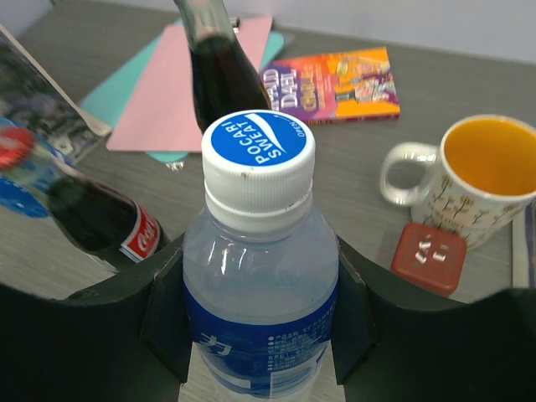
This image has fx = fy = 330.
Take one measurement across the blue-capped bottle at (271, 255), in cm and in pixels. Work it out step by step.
Real size ≈ 4.9 cm
Edges: (184, 255), (337, 255)
Size in the image = 337 - 184 = 153 px
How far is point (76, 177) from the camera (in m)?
0.213
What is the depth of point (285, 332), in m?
0.095
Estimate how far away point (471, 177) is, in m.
0.347
